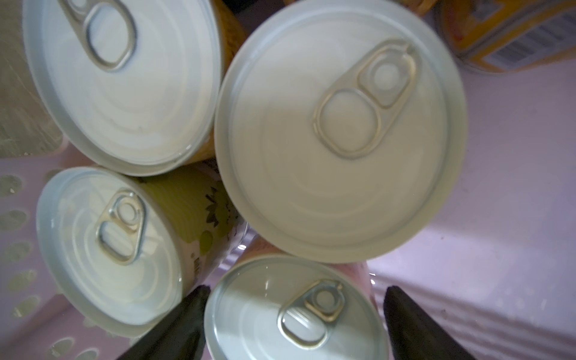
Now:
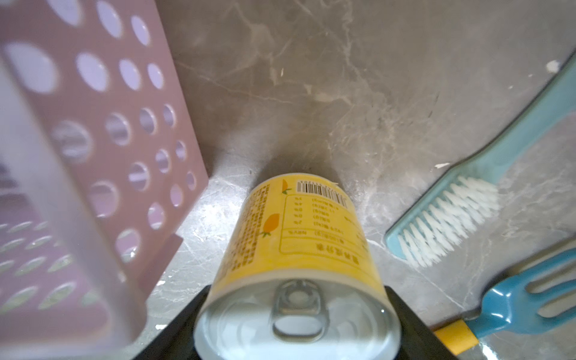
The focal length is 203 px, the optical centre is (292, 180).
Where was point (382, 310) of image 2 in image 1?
moved
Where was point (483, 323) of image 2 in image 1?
out of view
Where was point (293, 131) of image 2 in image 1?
out of view
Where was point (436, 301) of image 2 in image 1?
out of view
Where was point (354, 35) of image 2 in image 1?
out of view
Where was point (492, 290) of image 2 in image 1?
out of view
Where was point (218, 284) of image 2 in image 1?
moved
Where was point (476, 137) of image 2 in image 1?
out of view
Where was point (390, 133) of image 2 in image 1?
out of view
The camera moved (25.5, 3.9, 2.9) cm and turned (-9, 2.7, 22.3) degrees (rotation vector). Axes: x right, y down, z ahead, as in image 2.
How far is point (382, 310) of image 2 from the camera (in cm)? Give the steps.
Same point in image 1: it moved, so can't triangulate
Depth by eye ≈ 6.7 cm
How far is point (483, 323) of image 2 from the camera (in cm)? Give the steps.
Same point in image 1: out of view, so can't triangulate
Depth by eye ≈ 17.4 cm
